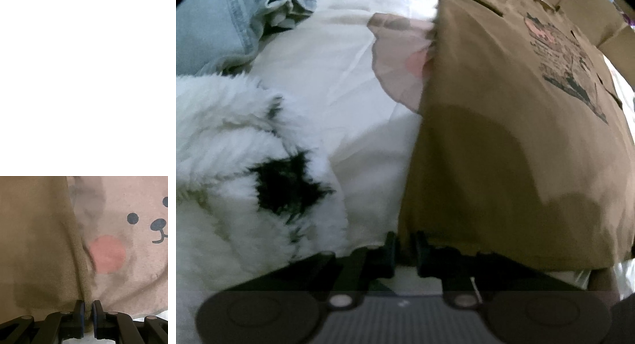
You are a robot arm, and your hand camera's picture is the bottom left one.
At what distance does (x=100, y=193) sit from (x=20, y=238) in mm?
87

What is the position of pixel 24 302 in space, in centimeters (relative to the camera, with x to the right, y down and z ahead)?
(-5.2, 3.7, 14.9)

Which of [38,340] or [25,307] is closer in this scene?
[38,340]

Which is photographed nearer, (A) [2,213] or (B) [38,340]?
(B) [38,340]

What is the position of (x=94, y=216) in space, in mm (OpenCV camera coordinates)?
(10, -41, 167)

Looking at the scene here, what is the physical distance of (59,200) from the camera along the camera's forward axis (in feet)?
0.524

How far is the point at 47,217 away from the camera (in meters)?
0.159

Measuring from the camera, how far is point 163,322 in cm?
8.1

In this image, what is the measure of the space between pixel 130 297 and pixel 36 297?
7.9cm

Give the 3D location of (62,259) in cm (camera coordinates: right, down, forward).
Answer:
(-1.7, 0.0, 14.8)

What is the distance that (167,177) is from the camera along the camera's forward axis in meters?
0.157

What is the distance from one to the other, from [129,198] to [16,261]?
12.1 centimetres

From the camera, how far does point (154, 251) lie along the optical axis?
0.152 meters

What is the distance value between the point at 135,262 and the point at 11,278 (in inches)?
4.41

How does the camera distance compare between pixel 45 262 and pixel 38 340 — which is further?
pixel 45 262

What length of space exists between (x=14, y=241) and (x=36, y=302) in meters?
0.061

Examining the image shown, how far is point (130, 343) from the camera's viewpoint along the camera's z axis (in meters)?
0.064

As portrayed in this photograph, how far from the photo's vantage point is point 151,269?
14.9cm

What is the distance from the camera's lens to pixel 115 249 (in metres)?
0.158

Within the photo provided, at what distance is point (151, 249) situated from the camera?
0.152m
